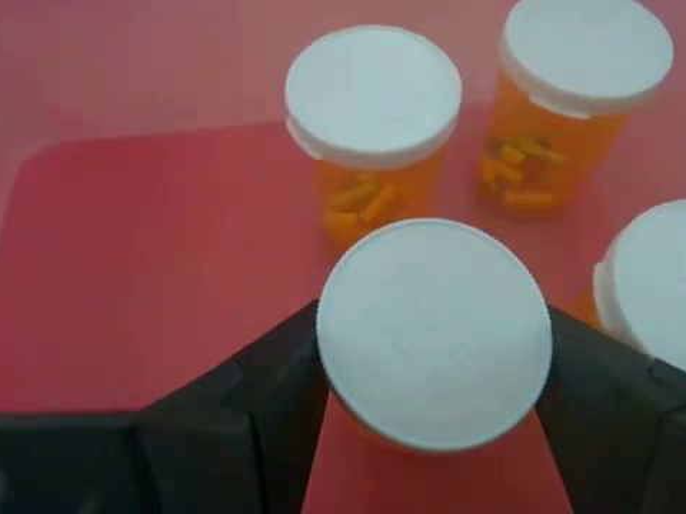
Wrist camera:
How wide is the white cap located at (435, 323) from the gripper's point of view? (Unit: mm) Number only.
45
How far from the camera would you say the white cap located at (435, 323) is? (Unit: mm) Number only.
89
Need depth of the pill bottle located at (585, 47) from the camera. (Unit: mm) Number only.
131
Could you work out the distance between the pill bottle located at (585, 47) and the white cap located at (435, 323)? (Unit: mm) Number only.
98
